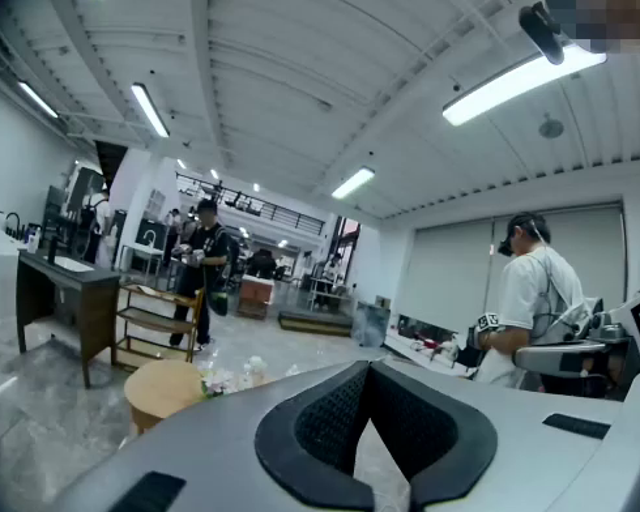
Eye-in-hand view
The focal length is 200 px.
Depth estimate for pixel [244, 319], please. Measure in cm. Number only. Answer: 362
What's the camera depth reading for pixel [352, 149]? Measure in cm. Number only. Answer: 234
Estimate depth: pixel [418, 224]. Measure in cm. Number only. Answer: 357
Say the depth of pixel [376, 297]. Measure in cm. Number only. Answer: 419
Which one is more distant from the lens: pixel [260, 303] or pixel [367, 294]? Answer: pixel [367, 294]
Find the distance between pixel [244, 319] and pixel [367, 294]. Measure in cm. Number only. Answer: 272
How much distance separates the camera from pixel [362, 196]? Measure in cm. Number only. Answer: 384
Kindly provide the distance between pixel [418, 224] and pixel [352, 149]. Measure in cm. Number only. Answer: 211
